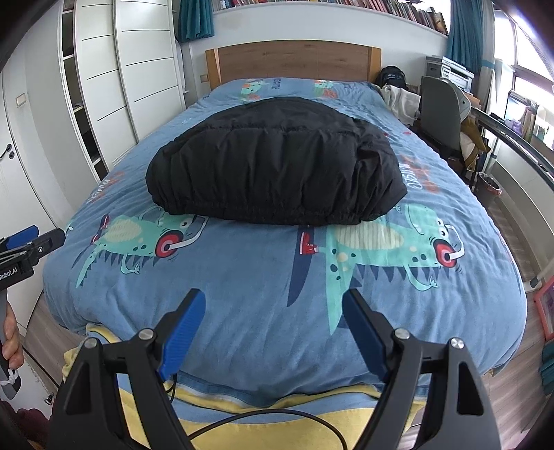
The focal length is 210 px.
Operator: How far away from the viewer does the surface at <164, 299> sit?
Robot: 313 millimetres
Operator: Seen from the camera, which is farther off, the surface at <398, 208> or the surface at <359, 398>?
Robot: the surface at <398, 208>
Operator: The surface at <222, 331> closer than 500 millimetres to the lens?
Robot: yes
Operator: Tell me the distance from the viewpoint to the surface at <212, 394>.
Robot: 275 millimetres
